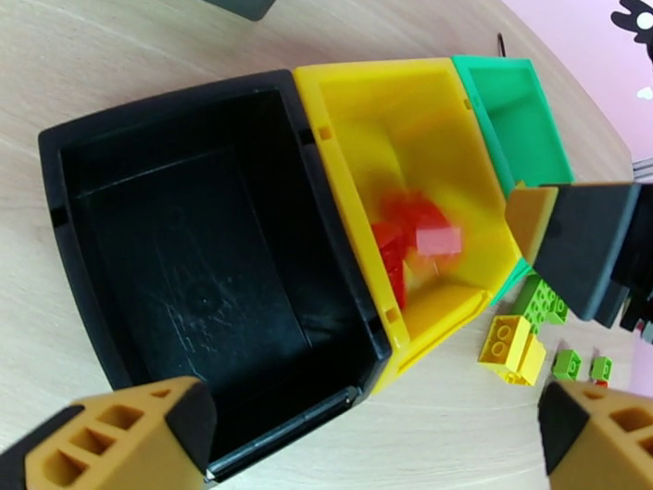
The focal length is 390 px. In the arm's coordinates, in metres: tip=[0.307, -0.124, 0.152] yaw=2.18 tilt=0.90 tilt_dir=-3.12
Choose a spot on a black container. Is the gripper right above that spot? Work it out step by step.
Black container: pixel (212, 268)
Where the gripper would land: (231, 346)
Error right in the image ≈ -0.012 m
Error up in the image ≈ 0.044 m
Image right, in the arm's axes = (cos(yaw), sin(yaw)) = (cos(2.18), sin(2.18)) = (-0.572, 0.820)
Image up, in the arm's axes = (-sin(yaw), cos(yaw)) = (-0.820, -0.572)
Move = error right × image right + error up × image up = -0.012 × (-0.572, 0.820) + 0.044 × (-0.820, -0.572) = (-0.029, -0.035) m
Target = tip + move = (0.307, -0.124) + (-0.029, -0.035) = (0.278, -0.159) m
Length of the move = √((-0.029)² + (-0.035)²) = 0.045 m
Lined up (within 0.02 m)? 0.045 ≥ 0.02, so no
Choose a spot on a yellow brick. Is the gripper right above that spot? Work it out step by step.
Yellow brick: pixel (503, 350)
Where the gripper would land: (231, 346)
Error right in the image ≈ 0.219 m
Error up in the image ≈ -0.015 m
Image right, in the arm's axes = (cos(yaw), sin(yaw)) = (cos(2.18), sin(2.18)) = (-0.572, 0.820)
Image up, in the arm's axes = (-sin(yaw), cos(yaw)) = (-0.820, -0.572)
Move = error right × image right + error up × image up = 0.219 × (-0.572, 0.820) + (-0.015) × (-0.820, -0.572) = (-0.113, 0.188) m
Target = tip + move = (0.307, -0.124) + (-0.113, 0.188) = (0.194, 0.064) m
Length of the move = √((-0.113)² + 0.188²) = 0.219 m
Lined up (within 0.02 m)? 0.219 ≥ 0.02, so no
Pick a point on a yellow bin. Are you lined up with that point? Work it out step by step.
Yellow bin: pixel (395, 125)
Where the gripper would land: (231, 346)
Error right in the image ≈ 0.108 m
Error up in the image ≈ 0.159 m
Image right, in the arm's axes = (cos(yaw), sin(yaw)) = (cos(2.18), sin(2.18)) = (-0.572, 0.820)
Image up, in the arm's axes = (-sin(yaw), cos(yaw)) = (-0.820, -0.572)
Move = error right × image right + error up × image up = 0.108 × (-0.572, 0.820) + 0.159 × (-0.820, -0.572) = (-0.192, -0.002) m
Target = tip + move = (0.307, -0.124) + (-0.192, -0.002) = (0.115, -0.126) m
Length of the move = √((-0.192)² + (-0.002)²) = 0.192 m
Lined up (within 0.02 m)? 0.192 ≥ 0.02, so no
